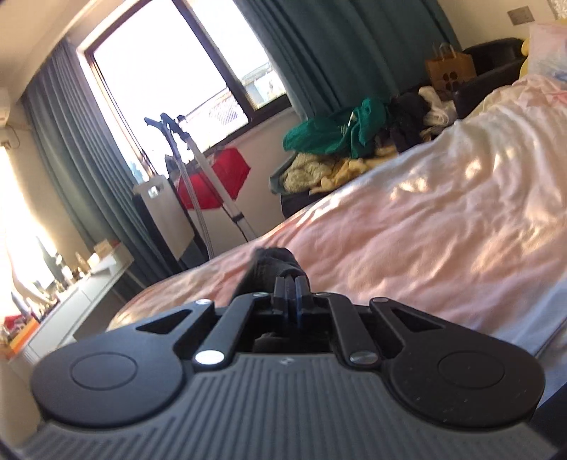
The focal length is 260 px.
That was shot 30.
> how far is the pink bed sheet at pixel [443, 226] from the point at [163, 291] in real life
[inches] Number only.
21.3
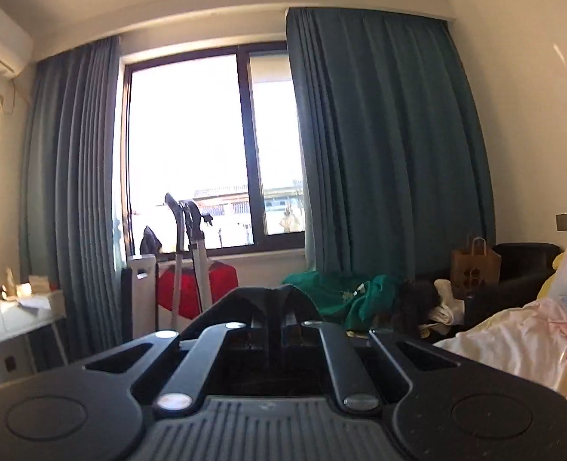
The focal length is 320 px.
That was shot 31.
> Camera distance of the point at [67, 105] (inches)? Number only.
65.6
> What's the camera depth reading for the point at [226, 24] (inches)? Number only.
70.8
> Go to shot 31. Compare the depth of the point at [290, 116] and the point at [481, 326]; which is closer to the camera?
point at [481, 326]
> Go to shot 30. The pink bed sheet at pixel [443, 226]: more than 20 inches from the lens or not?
No.
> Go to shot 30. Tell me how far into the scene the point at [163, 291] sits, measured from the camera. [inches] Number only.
20.5
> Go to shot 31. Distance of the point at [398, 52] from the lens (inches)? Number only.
68.8
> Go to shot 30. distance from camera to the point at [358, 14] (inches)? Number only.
46.1
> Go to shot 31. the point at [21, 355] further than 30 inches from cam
Yes.
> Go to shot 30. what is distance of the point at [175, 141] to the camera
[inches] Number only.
40.3
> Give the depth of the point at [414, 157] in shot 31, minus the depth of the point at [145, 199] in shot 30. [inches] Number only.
33.4
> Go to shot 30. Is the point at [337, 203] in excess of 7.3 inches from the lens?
Yes.
